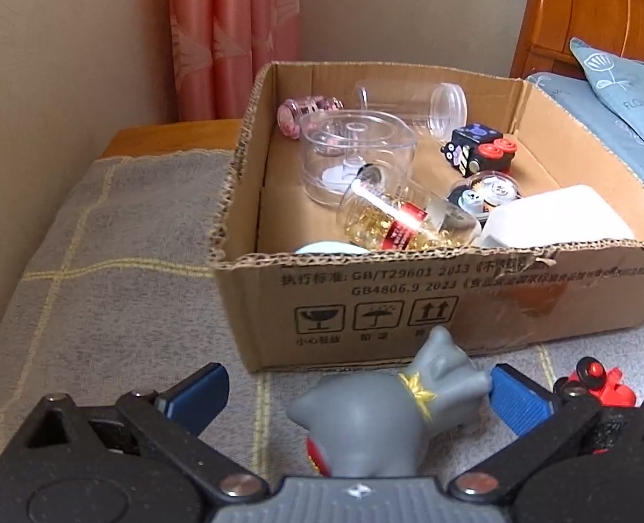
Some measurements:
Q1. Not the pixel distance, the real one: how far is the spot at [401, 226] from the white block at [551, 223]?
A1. 3.4 inches

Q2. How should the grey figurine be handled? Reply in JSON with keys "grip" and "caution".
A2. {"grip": "close the jaws gently around its body", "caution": "avoid squeezing hard or dropping it"}

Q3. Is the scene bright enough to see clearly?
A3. Yes, the lighting is bright enough to make out the main objects clearly.

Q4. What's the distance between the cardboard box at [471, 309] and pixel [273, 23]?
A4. 29.9 inches

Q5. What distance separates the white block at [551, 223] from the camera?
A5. 7.7 inches

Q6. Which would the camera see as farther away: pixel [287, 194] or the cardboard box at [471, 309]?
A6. pixel [287, 194]

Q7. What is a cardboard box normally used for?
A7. It is normally used for storing, packing or shipping things.

